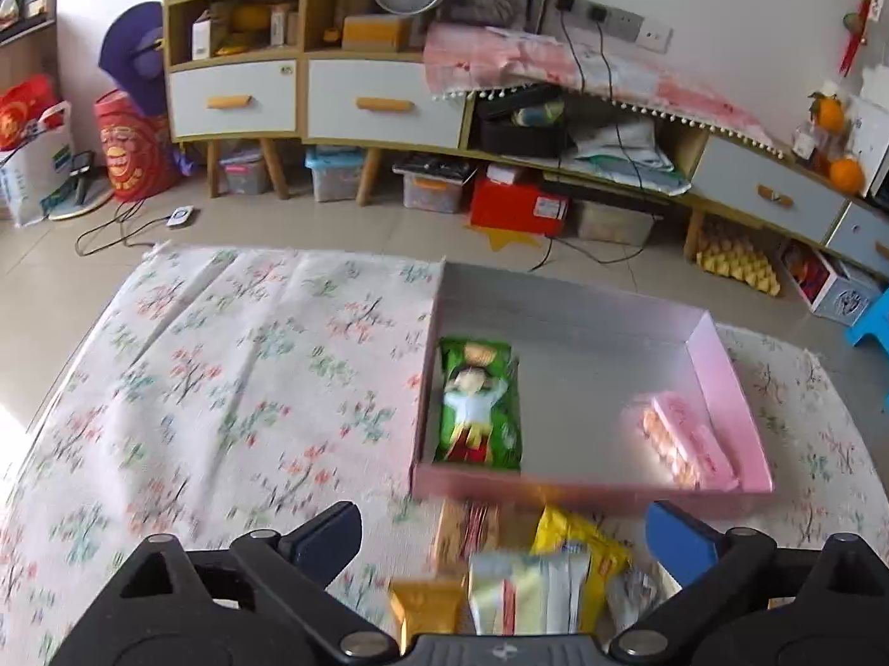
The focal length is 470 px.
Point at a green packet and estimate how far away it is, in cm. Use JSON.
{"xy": [480, 421], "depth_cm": 27.0}
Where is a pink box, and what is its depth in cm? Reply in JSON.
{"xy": [593, 350], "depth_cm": 39.8}
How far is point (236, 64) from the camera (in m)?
0.724
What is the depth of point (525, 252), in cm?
103.8
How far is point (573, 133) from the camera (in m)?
0.960
